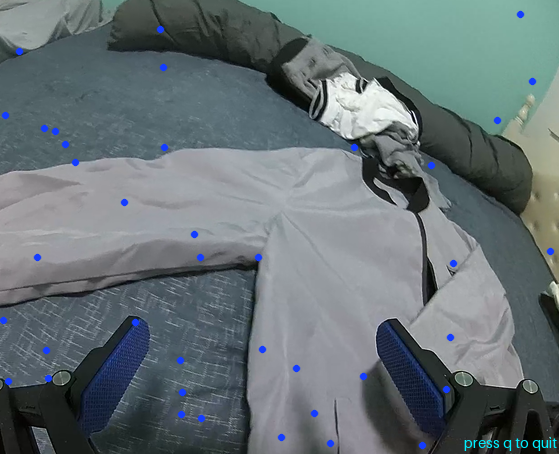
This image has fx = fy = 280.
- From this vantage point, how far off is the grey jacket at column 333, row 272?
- Approximately 29 centimeters.
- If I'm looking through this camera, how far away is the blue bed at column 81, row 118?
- Approximately 32 centimeters.
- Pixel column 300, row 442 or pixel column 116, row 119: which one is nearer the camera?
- Pixel column 300, row 442.
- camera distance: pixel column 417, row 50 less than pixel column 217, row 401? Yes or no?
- No.
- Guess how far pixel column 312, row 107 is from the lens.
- Approximately 64 centimeters.
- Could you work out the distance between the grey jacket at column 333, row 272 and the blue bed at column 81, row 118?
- Approximately 42 centimeters.
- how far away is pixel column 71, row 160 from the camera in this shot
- Approximately 26 centimeters.
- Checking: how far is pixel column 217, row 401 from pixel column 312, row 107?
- Approximately 64 centimeters.
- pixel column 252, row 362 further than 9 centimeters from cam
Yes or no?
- Yes.
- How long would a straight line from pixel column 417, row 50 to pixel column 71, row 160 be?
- Approximately 128 centimeters.
